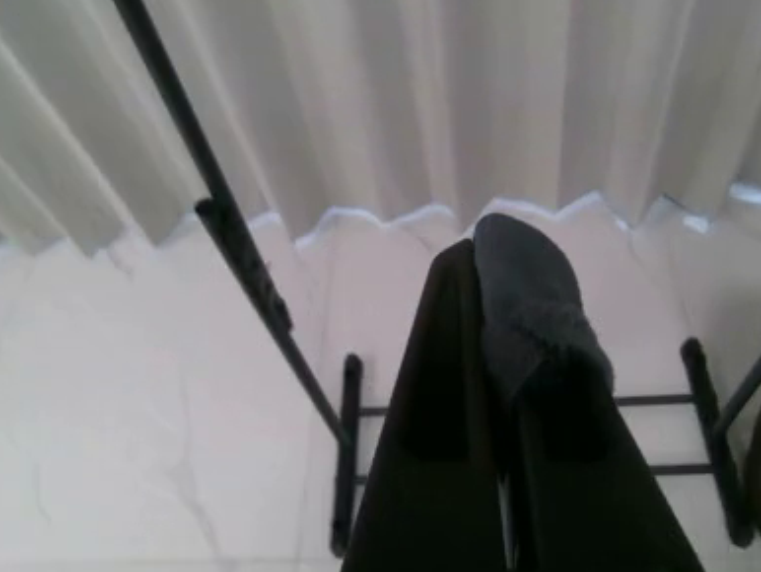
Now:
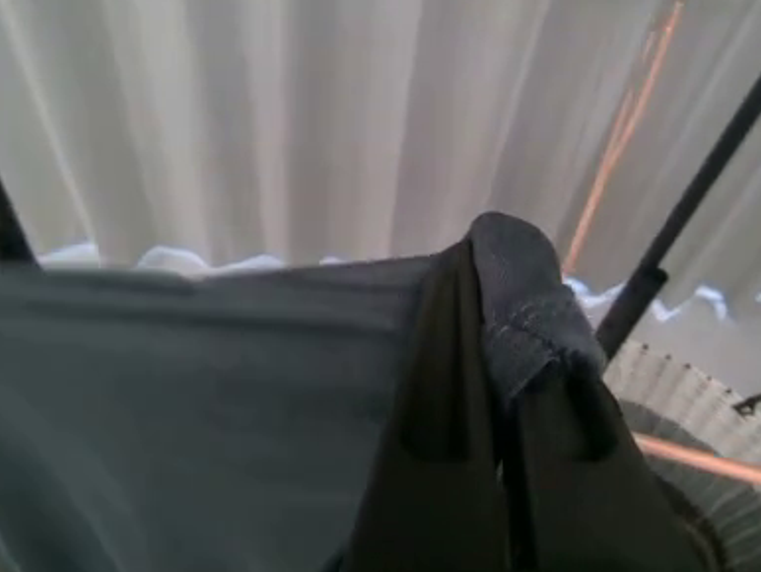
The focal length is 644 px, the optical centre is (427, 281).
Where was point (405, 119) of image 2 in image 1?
[568, 41]
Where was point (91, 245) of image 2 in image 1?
[274, 213]
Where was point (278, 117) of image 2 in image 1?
[437, 61]
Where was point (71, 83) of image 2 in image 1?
[243, 61]
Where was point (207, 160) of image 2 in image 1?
[372, 117]
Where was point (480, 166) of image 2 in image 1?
[653, 80]
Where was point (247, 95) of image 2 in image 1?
[404, 44]
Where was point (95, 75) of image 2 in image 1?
[262, 50]
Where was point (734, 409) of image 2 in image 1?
out of view
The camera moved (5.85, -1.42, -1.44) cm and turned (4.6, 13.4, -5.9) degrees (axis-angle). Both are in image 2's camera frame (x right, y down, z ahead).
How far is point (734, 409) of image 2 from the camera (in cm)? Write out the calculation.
Same point in image 1: out of view, so can't triangulate
Estimated depth: about 102.0 cm
